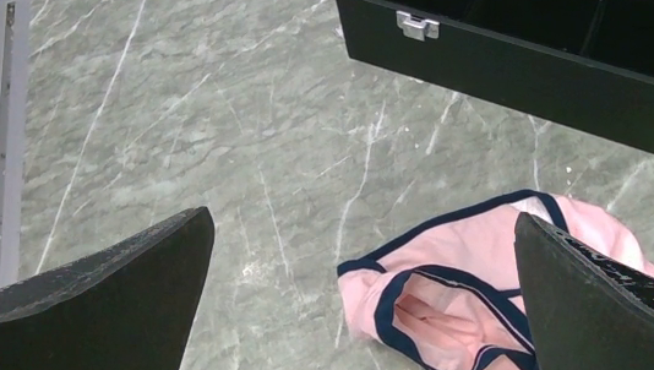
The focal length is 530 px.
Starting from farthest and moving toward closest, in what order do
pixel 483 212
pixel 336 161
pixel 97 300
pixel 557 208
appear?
pixel 336 161 → pixel 483 212 → pixel 557 208 → pixel 97 300

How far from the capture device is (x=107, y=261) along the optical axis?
0.106m

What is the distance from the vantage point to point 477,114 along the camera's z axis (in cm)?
39.5

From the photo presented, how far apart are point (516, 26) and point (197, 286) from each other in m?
0.325

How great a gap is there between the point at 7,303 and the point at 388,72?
1.207 feet

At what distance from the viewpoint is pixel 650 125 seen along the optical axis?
0.331 meters

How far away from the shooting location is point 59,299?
0.087 m

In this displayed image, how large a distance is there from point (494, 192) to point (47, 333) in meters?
0.328

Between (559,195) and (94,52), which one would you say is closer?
(559,195)

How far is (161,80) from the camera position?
46.0 cm

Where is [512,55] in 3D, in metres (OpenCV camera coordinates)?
(0.124, -0.086, 0.337)

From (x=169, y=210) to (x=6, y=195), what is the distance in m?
0.143

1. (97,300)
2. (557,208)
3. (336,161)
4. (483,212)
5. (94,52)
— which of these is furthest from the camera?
(94,52)

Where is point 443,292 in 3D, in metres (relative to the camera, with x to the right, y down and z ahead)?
(0.070, 0.064, 0.313)

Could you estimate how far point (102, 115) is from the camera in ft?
1.494

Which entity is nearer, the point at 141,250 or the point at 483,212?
the point at 141,250

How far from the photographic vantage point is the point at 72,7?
1.684 feet

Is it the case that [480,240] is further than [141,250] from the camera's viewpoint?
Yes

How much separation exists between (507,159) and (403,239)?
0.098 m

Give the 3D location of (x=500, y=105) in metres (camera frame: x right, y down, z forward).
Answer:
(0.134, -0.061, 0.394)

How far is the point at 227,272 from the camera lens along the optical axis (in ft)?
1.248

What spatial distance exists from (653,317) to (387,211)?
30.4 cm

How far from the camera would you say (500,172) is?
37.3 centimetres
